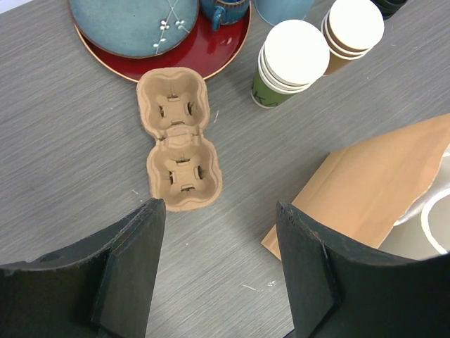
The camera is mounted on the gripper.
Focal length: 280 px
**Question:** Lateral offset, tool tip to the brown cardboard cup carrier at (368,183) in m? Answer in a sentence.
**Answer:** Measured left/right from the fingertips, the brown cardboard cup carrier at (368,183) sits 0.158 m to the right.

**Question:** what sideways move puts the gripper in line with the brown cup holder at (185,174) in m? Answer in a sentence.
**Answer:** The left/right displacement of the brown cup holder at (185,174) relative to the tool tip is 0.059 m to the left.

**Question:** What advance is still needed to bring the fingertips level with the brown cardboard cup carrier at (368,183) in m? Answer in a sentence.
**Answer:** The forward offset of the brown cardboard cup carrier at (368,183) from the gripper's fingertips along the approach axis is 0.096 m.

